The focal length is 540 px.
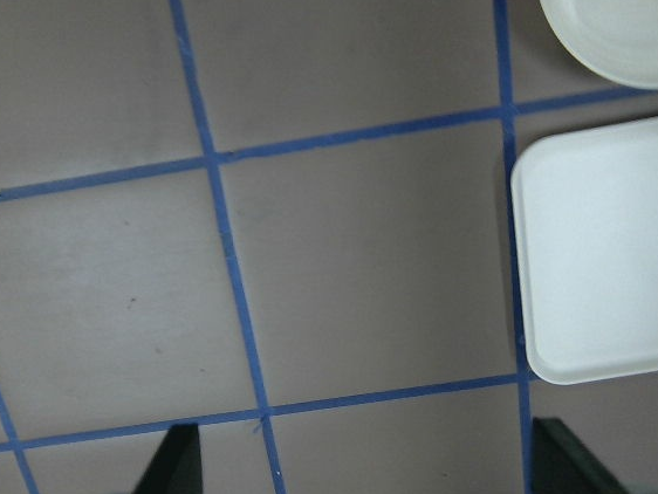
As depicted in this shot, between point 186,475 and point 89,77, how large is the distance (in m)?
0.378

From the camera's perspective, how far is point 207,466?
0.532 meters

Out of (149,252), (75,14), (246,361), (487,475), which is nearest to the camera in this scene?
(75,14)

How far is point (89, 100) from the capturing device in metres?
0.428

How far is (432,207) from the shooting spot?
1.486 feet

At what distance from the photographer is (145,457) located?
0.529 m

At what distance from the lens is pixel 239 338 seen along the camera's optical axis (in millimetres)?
490

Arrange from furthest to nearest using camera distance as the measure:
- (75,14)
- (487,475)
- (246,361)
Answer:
(487,475) → (246,361) → (75,14)

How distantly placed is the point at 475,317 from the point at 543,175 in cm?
13.5

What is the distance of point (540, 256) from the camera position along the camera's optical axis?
464 mm

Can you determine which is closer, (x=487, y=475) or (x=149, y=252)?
(x=149, y=252)

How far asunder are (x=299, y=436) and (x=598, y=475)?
434 millimetres

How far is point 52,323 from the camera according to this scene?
0.487m

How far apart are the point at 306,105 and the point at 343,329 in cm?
19.7

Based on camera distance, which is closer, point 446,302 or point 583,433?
point 446,302

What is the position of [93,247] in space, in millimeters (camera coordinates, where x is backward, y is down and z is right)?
(-465, 0, -202)

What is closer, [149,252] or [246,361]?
[149,252]

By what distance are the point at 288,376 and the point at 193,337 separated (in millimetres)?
93

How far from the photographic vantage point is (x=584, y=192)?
1.466ft

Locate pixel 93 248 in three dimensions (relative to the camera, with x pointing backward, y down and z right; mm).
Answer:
(-465, 2, -202)

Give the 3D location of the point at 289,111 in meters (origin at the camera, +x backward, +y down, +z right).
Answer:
(-0.430, -0.107, -0.031)

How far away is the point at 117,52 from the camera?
417 millimetres

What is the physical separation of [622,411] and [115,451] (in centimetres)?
48.1
